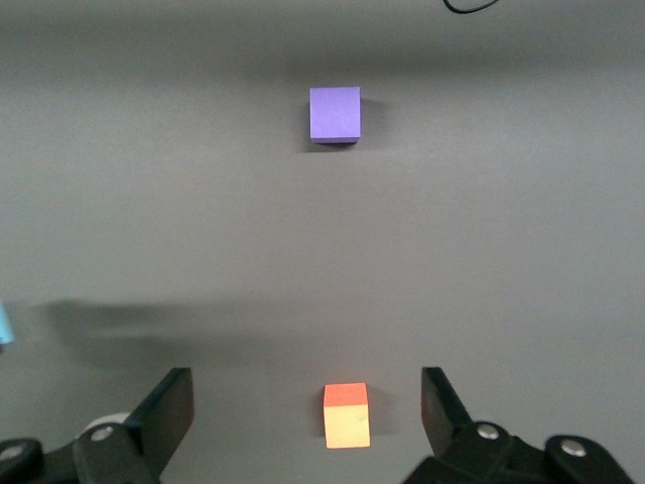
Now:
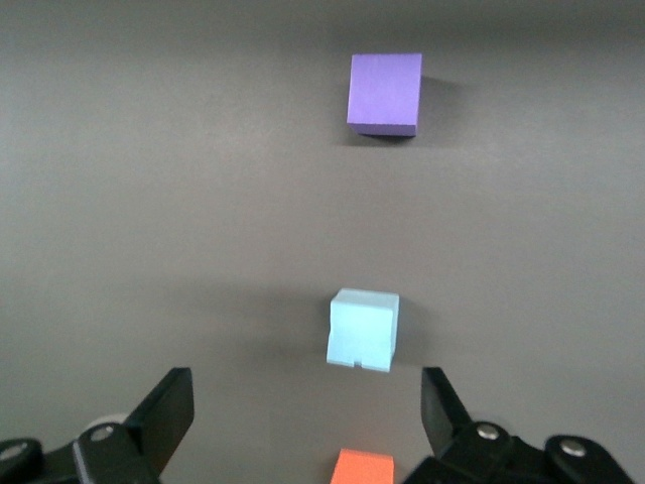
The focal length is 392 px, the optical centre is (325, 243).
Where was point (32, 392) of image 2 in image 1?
[38, 394]
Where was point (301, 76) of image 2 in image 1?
[265, 100]
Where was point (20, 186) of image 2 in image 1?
[5, 207]
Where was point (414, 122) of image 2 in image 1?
[359, 135]
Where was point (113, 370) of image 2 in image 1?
[120, 359]
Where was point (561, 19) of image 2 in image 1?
[448, 57]
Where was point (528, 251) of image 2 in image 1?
[442, 218]
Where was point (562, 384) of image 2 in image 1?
[473, 307]
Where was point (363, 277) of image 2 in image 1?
[328, 251]
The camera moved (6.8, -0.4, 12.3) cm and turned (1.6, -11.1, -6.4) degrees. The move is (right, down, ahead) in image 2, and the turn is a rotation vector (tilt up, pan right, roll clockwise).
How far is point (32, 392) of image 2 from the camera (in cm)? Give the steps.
Same point in image 1: (38, 394)
Lens distortion: small
Corrected for the turn = (38, 394) rotated by (-1.6, 11.1, 6.4) degrees = (126, 363)
Parallax in x = 126 − 32 = 94 px
Pixels from centre = 126 − 325 = -199 px
Depth = (focal length × move right − pixels from centre × move ahead) ÷ parallax = (392 × 6.8 − (-199) × 12.3) ÷ 94 = (2665.6 − (-2447.7)) ÷ 94 = 5113.3 ÷ 94 = 54.4 cm
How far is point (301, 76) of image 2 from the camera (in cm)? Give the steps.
Same point in image 1: (265, 100)
Lens distortion: small
Corrected for the turn = (265, 100) rotated by (-1.6, 11.1, 6.4) degrees = (357, 112)
Parallax in x = 357 − 301 = 56 px
Pixels from centre = 357 − 325 = 32 px
Depth = (focal length × move right − pixels from centre × move ahead) ÷ parallax = (392 × 6.8 − 32 × 12.3) ÷ 56 = (2665.6 − 393.6) ÷ 56 = 2272 ÷ 56 = 40.6 cm
